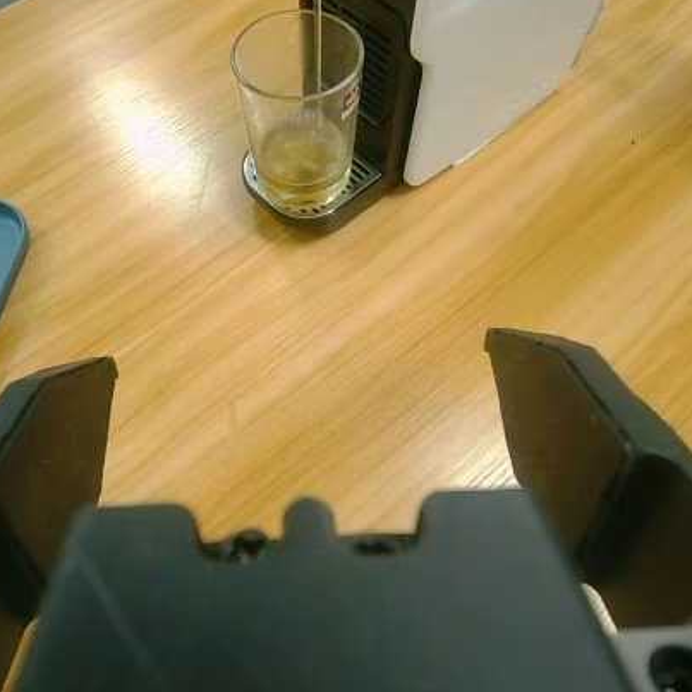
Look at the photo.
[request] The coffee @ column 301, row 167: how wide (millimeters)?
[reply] 57
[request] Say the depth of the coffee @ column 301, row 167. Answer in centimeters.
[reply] 31.3
